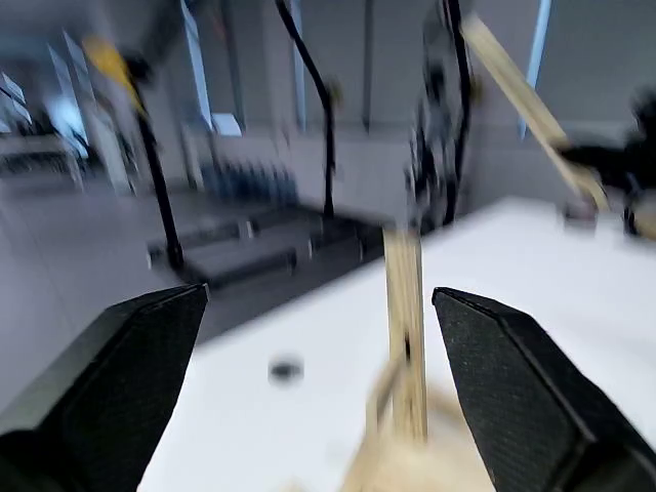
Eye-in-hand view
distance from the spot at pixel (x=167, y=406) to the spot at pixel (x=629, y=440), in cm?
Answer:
approx. 8.9 cm
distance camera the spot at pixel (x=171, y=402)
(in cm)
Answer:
approx. 7.8 cm
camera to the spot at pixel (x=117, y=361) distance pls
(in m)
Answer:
approx. 0.059 m
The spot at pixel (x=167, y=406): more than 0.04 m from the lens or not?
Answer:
yep
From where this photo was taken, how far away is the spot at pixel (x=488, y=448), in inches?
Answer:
approx. 2.7 in
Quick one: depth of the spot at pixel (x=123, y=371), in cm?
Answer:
approx. 6.1 cm
